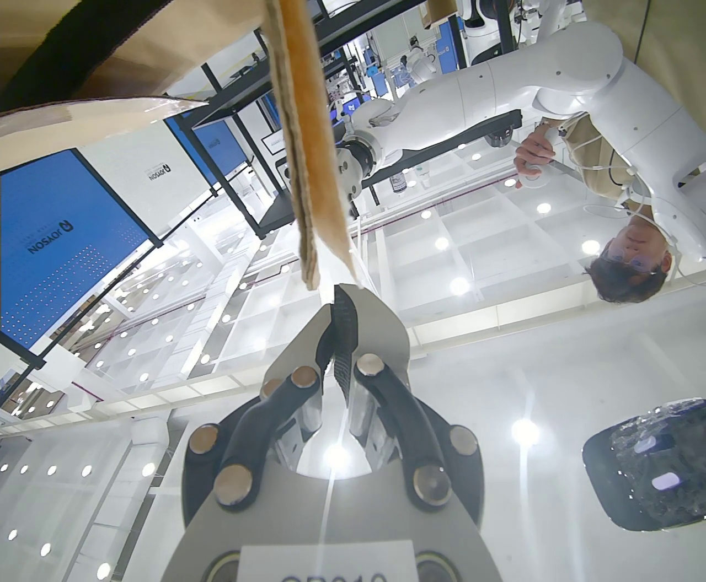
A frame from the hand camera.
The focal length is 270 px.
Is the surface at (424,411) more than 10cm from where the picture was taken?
Nope
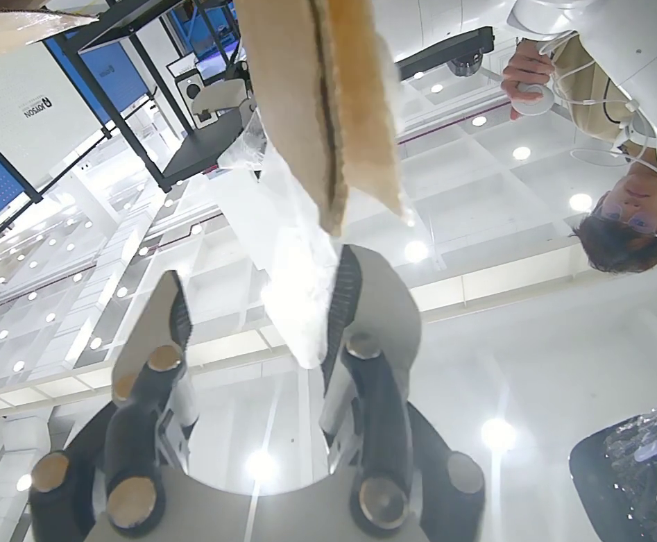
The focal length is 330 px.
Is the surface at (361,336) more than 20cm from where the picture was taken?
Nope
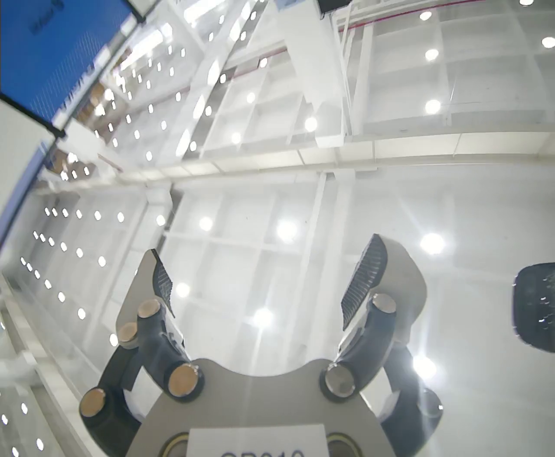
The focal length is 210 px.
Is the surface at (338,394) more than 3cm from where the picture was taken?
Yep
